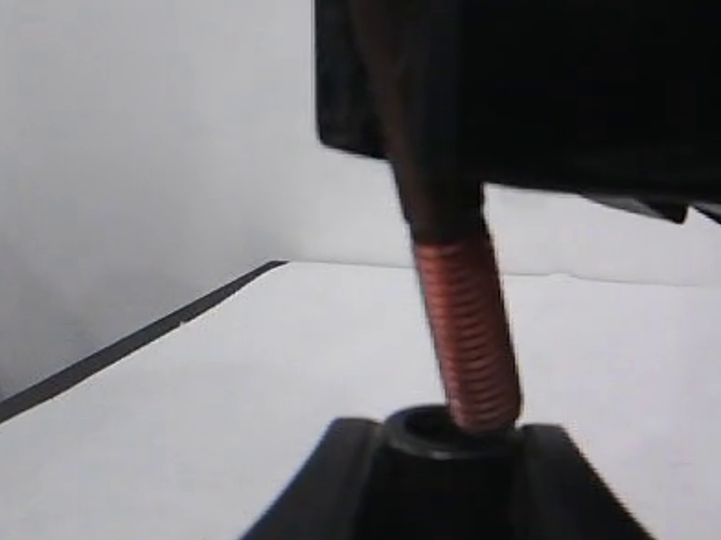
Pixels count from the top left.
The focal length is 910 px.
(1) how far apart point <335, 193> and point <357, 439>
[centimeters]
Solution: Approx. 75.7cm.
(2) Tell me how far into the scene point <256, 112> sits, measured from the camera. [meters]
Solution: Approx. 0.866m.
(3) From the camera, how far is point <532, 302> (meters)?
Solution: Approx. 0.710m.
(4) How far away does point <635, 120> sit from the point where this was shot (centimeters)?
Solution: Approx. 9.5cm.
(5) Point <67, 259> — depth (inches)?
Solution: Approx. 42.2in.
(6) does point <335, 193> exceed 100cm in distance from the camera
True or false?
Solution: False.
